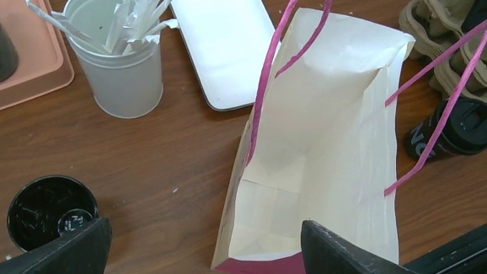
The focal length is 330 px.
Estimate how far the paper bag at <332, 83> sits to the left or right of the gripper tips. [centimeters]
right: 11.9
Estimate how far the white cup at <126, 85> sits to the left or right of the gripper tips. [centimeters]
left: 11.2
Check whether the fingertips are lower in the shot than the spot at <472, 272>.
no
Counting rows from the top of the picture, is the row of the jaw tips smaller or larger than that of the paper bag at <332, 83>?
larger
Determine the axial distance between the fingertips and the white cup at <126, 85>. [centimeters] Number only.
28.1
